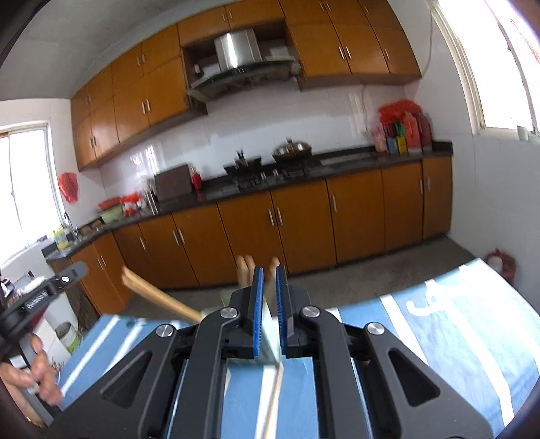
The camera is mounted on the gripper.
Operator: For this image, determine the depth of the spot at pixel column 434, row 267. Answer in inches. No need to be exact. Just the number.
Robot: 45
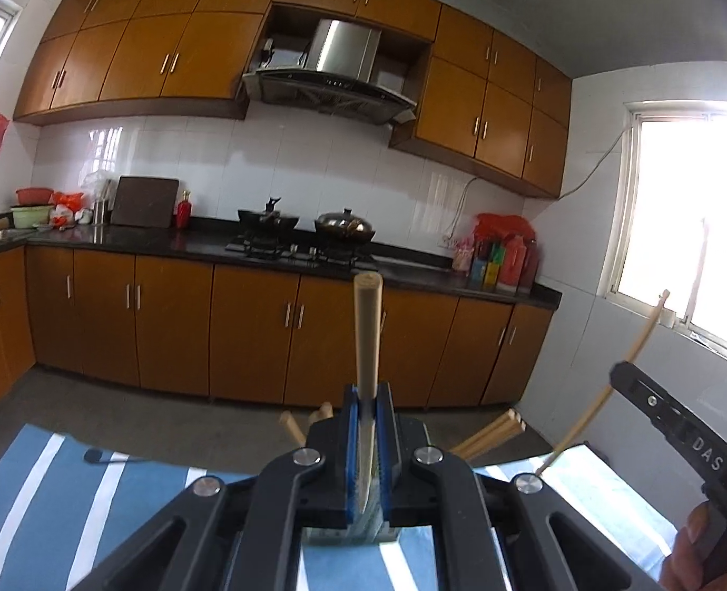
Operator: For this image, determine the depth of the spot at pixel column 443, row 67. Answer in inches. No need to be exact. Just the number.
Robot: 56
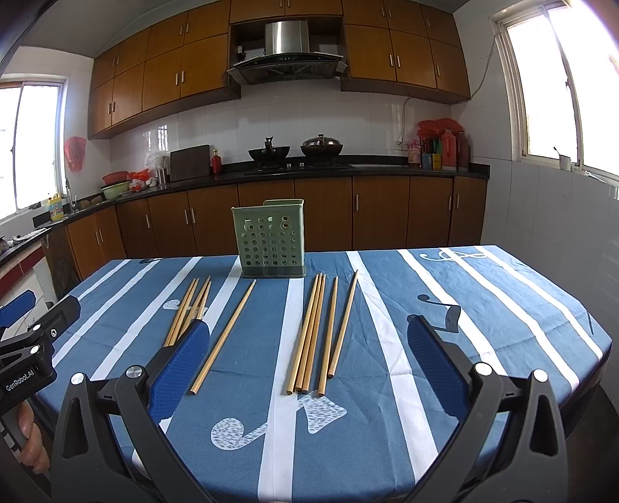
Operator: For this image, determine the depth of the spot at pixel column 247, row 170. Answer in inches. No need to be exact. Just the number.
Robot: 73
